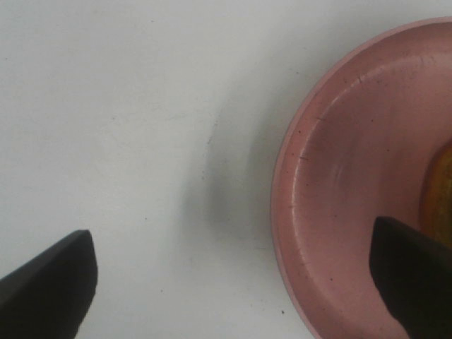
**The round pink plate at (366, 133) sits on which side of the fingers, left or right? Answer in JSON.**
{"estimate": "right"}

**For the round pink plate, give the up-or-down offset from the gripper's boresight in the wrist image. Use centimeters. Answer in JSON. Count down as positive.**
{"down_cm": -1.1}

